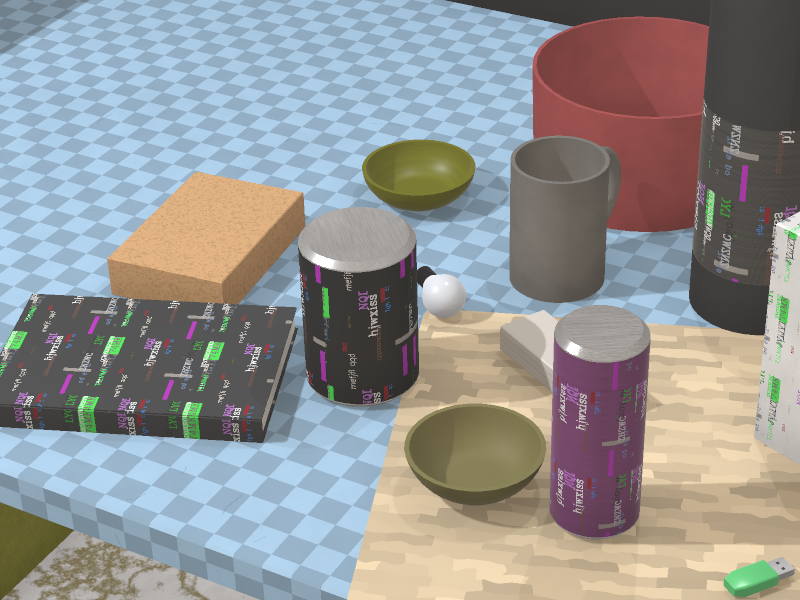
| camera-to-box seen at [207, 242] distance | 1.30 meters |
| the can seen at [598, 420] depth value | 1.02 meters |
| the can seen at [598, 420] ↔ the bowl seen at [418, 174] distance | 0.45 meters |
